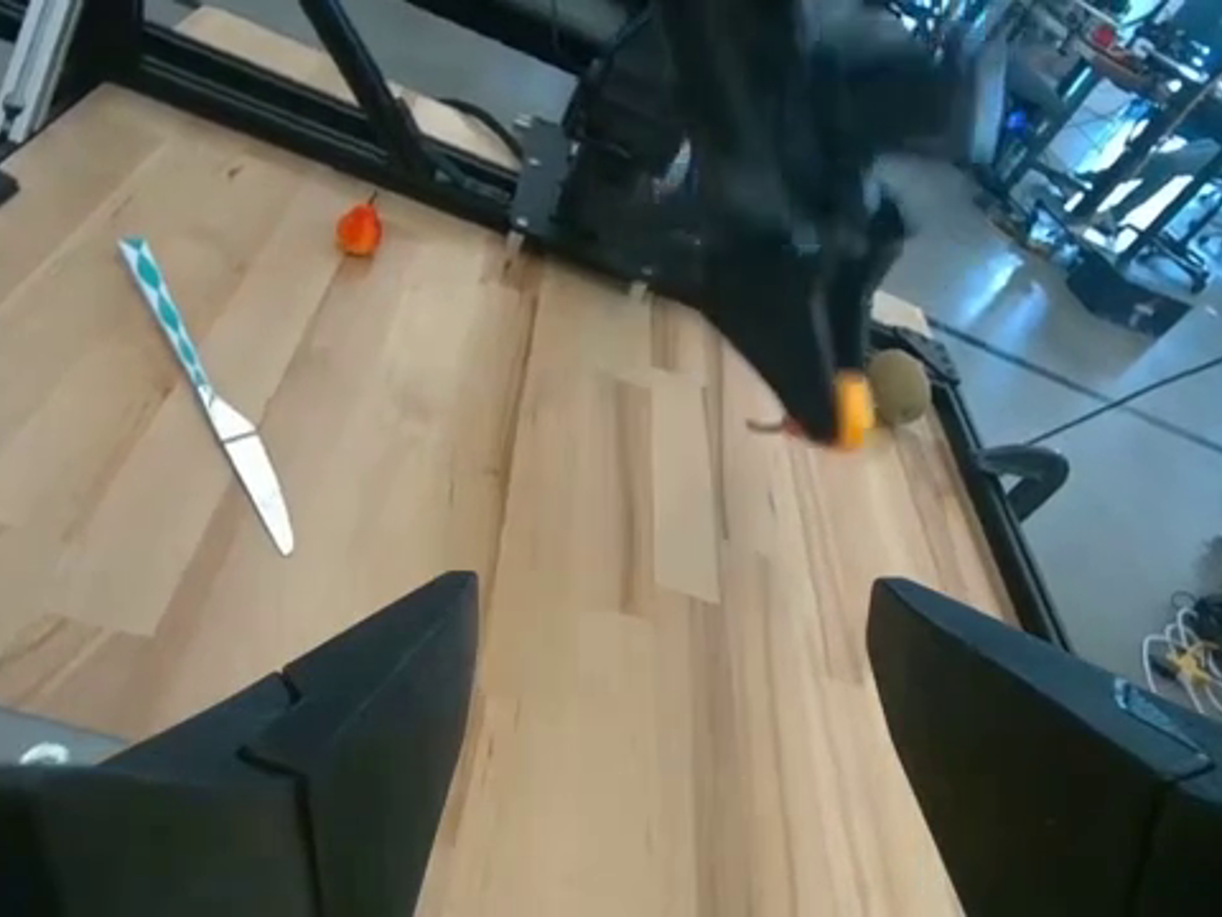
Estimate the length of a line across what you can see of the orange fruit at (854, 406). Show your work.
Actual span: about 3.1 cm
Endpoints: (853, 447), (856, 373)
Apparent span = sqrt((856 - 853)^2 + (447 - 373)^2) = 74 px
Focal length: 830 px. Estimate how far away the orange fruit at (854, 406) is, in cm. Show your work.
Depth = focal length * actual span / apparent span = 830 * 3.1 / 74 = 34.8 cm
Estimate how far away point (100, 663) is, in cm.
32.6
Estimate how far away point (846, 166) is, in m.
0.317
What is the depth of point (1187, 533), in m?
2.802
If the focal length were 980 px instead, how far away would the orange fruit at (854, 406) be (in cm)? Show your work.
Depth = focal length * actual span / apparent span = 980 * 3.1 / 74 = 41.1 cm
